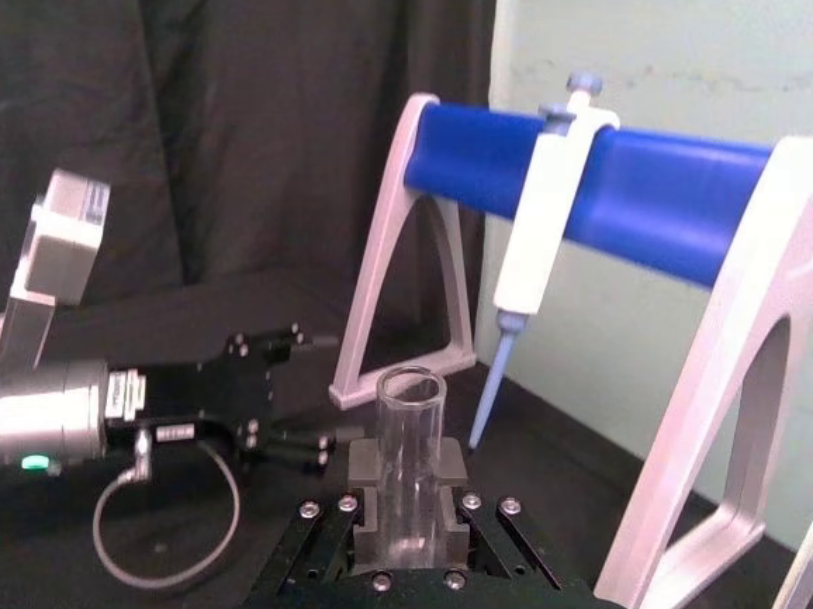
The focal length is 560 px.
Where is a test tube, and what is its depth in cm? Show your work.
Pixel: (411, 391)
Endpoints: (380, 466), (438, 466)
Apparent size = 438 - 380 = 58 px
Actual size: about 1.5 cm
Depth = focal length * actual size / apparent size = 560 * 1.5 / 58 = 14.5 cm
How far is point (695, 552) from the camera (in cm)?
35.6
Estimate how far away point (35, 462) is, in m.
0.300
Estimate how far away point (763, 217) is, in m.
0.240
